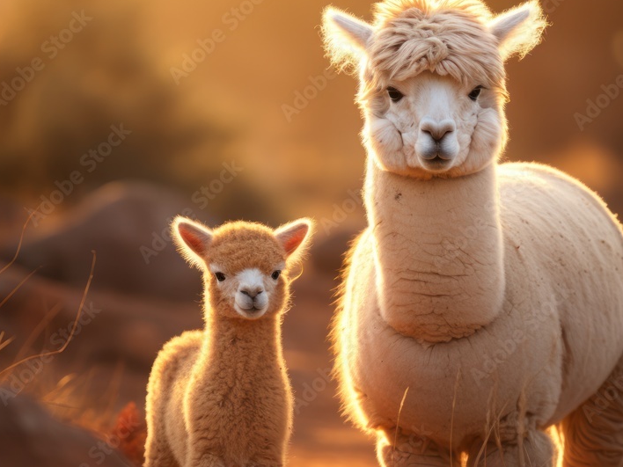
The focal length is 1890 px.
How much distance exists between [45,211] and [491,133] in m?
23.4

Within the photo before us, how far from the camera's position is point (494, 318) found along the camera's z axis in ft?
25.1

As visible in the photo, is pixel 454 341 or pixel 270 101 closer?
pixel 454 341

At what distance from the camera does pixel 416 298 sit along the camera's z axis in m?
7.57

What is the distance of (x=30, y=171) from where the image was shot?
34.0 meters

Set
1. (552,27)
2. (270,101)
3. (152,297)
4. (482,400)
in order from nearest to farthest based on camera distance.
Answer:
(482,400)
(152,297)
(552,27)
(270,101)

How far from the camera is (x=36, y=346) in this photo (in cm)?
1736

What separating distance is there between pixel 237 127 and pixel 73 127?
185 inches

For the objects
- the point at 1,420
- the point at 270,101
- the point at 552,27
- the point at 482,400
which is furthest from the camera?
the point at 270,101

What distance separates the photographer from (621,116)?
35.4 meters

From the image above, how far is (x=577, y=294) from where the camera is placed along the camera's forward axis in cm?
855

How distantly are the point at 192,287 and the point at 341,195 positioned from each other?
970 inches

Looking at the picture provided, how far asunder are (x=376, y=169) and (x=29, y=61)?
2744 cm

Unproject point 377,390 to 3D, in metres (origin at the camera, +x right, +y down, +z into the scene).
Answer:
(0.27, 0.65, 7.86)

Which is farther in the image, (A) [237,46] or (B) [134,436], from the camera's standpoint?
(A) [237,46]

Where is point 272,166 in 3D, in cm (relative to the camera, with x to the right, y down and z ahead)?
(-114, -195, 5512)

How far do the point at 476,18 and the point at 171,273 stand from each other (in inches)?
647

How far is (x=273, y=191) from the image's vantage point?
127 ft

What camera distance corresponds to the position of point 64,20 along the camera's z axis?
35.3 meters

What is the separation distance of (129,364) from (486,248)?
11.0m

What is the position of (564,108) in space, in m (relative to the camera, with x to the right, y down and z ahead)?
(5.28, -2.61, 39.59)

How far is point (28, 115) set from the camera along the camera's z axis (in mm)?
34157

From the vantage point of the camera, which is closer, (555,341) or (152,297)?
(555,341)
